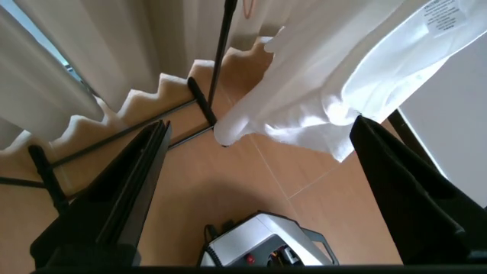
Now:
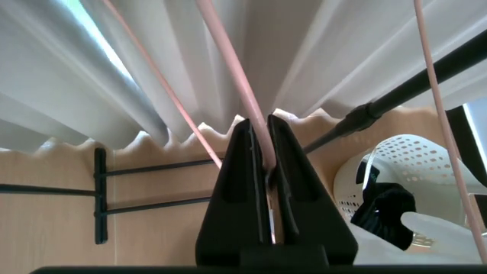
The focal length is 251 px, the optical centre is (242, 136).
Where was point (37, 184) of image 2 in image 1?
out of view
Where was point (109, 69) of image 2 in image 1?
[16, 23]
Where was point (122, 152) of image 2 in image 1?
[60, 141]
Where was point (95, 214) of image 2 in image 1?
[55, 206]
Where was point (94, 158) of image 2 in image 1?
[31, 157]
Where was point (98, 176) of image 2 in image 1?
[44, 171]
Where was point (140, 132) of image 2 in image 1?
[72, 117]
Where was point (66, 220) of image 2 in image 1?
[25, 223]
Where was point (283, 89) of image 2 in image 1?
[188, 24]
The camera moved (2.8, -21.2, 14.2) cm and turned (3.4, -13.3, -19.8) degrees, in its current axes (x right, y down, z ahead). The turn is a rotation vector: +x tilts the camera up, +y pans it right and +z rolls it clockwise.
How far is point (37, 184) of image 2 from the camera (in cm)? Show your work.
Match in image 1: out of view, so can't triangulate
Depth ≈ 107.9 cm
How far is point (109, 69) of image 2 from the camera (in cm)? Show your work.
Match in image 1: (16, 23)
Lens distortion: small
Without the rotation = (16, 23) rotated by (-3.4, 13.3, 19.8) degrees = (146, 5)
Disparity in y = 5 − 69 = -64 px
Pixels from centre = 5 − 136 = -131 px
Depth = (focal length × move down − pixels from centre × move ahead) / disparity = (251 × (-21.2) − (-131) × 14.2) / (-64) = (-5321.2 − (-1860.2)) / (-64) = -3461 / (-64) = 54.1 cm
